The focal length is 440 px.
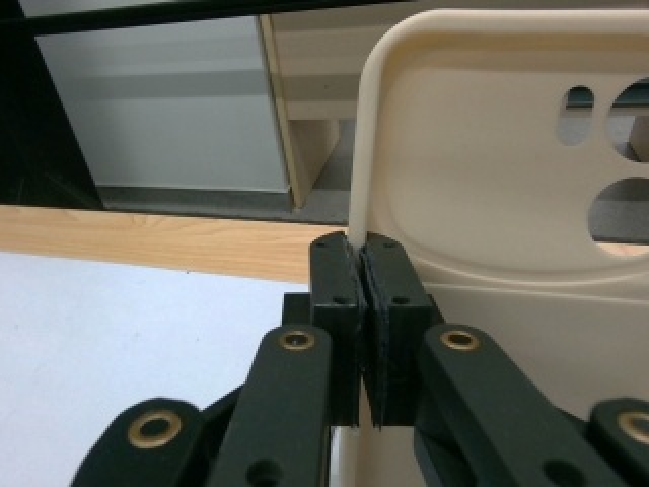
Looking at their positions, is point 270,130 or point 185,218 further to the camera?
point 270,130

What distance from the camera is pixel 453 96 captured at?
0.376ft

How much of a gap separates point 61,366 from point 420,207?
0.776 feet

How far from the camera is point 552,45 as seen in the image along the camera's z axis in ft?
0.34

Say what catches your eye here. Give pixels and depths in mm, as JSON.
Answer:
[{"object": "cream phone case", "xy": [536, 203], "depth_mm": 122}]

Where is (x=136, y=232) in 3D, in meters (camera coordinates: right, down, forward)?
(-0.174, -0.010, 0.404)

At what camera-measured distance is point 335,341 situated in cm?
7.9

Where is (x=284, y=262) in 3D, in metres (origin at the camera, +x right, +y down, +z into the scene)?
(-0.031, 0.015, 0.340)

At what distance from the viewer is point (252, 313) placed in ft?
0.90

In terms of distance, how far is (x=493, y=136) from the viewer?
4.61 inches

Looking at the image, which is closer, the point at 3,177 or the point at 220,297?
the point at 220,297

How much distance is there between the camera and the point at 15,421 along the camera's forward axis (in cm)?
22.7

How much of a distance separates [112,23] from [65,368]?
997 mm

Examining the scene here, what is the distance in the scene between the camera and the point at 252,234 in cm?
37.9

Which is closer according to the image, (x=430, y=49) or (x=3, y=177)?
(x=430, y=49)

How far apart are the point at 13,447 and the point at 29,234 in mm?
273

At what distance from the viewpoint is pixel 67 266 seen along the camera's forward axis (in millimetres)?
338

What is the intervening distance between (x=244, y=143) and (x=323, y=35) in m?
0.43
